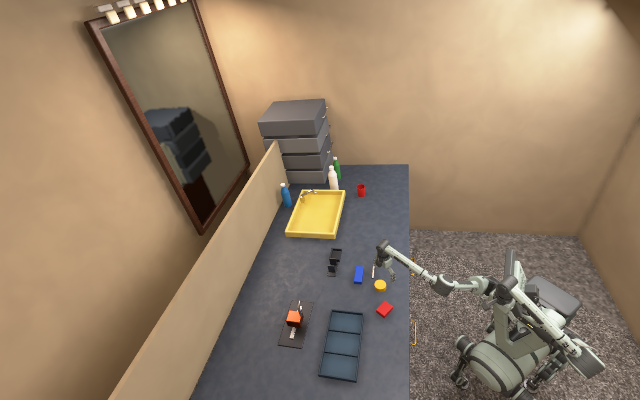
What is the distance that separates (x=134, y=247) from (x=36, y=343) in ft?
2.177

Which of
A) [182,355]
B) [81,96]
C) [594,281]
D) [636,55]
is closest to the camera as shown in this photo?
[182,355]

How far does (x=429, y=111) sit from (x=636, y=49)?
1.296m

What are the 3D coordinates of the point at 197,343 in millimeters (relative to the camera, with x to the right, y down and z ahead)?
(-630, 737, 1612)

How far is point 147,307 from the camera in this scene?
2.117 meters

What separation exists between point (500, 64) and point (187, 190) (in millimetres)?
2466

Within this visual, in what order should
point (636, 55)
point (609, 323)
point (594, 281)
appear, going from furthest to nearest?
1. point (594, 281)
2. point (609, 323)
3. point (636, 55)

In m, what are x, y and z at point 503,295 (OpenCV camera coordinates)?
(0.706, 0.367, 1.207)

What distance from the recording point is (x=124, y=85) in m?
1.797

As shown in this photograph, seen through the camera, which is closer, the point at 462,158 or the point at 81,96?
the point at 81,96

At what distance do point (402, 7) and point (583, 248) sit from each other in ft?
8.871

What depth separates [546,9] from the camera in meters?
1.998

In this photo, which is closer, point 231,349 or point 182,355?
point 182,355

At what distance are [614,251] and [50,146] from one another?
12.625 ft

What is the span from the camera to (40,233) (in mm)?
1480

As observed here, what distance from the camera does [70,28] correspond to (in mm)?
1593

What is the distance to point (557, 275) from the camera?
9.020ft

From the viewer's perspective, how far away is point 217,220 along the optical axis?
2.902 m

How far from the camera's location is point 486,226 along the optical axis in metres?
3.191

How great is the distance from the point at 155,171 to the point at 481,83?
8.030ft

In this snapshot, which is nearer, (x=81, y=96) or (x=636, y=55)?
(x=81, y=96)

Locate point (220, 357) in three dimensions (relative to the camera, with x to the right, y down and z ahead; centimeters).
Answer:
(-53.9, 85.3, 169.9)

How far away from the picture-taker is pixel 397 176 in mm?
2738
